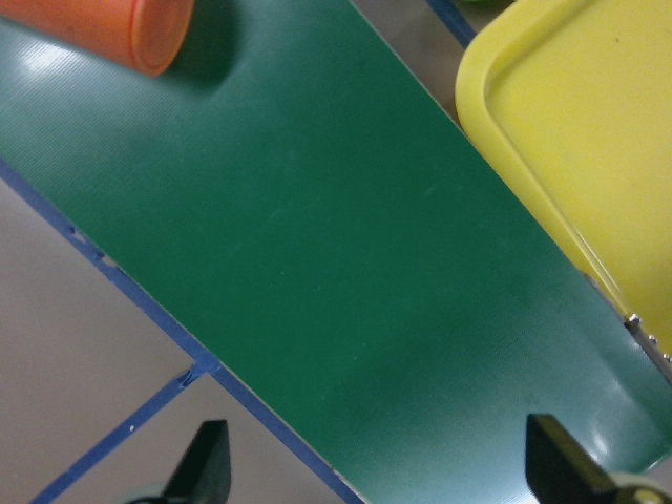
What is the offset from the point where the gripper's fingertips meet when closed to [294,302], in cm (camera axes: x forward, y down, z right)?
(6.0, -3.6, -3.2)

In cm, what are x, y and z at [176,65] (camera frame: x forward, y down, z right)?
(19.7, -7.5, -6.7)

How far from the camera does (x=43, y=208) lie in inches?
10.89

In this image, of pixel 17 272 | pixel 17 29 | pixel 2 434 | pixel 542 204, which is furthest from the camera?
pixel 2 434

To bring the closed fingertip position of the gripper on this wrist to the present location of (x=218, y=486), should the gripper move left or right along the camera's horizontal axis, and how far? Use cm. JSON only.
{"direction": "left", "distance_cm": 4.5}

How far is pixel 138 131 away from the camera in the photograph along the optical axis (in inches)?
7.97

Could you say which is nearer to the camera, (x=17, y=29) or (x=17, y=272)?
(x=17, y=29)

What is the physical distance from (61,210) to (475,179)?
0.178 meters

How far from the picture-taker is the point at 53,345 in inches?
11.66

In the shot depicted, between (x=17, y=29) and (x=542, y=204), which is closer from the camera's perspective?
(x=17, y=29)

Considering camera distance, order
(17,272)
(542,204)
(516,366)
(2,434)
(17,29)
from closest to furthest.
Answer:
(17,29) → (516,366) → (542,204) → (17,272) → (2,434)

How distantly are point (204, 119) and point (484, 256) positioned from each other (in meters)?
0.135

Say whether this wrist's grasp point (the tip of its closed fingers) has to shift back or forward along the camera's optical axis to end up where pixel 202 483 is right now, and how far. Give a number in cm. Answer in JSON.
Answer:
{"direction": "back", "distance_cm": 4.3}

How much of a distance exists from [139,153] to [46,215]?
0.375 feet

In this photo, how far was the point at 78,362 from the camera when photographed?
0.981 ft

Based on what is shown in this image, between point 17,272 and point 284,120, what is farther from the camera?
point 17,272

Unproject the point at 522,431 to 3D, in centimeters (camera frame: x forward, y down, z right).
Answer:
(23.7, 8.9, 8.8)

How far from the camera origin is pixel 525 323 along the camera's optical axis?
22.5cm

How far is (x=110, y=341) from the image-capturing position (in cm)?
29.6

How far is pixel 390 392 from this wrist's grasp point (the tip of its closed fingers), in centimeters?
7.2

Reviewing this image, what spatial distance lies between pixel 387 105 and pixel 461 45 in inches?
3.63

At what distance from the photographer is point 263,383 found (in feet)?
0.745

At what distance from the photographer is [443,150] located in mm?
207

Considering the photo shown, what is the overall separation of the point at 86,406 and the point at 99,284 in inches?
3.26

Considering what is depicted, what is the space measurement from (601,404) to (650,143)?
151mm

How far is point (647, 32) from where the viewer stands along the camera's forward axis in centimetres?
26.3

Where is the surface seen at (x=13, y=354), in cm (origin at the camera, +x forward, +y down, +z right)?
(29.7, 6.5, -20.2)
